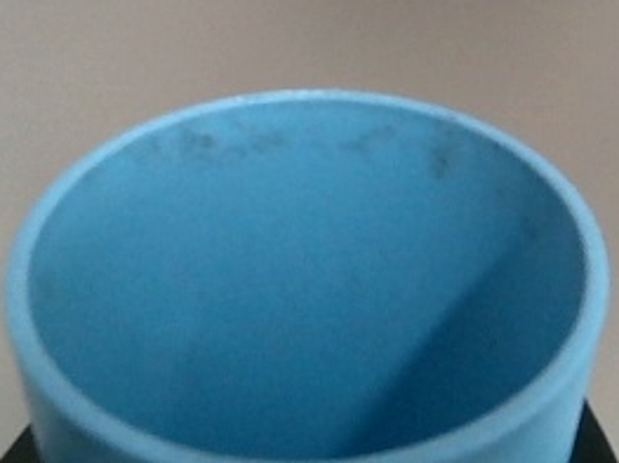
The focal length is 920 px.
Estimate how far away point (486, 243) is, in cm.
14.3
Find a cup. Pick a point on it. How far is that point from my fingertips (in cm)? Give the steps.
Where the fingertips would meet: at (319, 457), depth: about 16.4 cm
Cup: at (304, 313), depth: about 16.0 cm
Ahead = object depth - fingertip depth = 16.0 - 16.4 = -0.4 cm
Right of the fingertips: about -0.2 cm
Down from the fingertips: about -2.7 cm
Distance = sqrt(ahead^2 + right^2 + down^2) = sqrt((-0.4)^2 + (-0.2)^2 + (-2.7)^2) = 2.7 cm
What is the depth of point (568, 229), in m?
0.13
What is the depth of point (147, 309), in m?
0.14
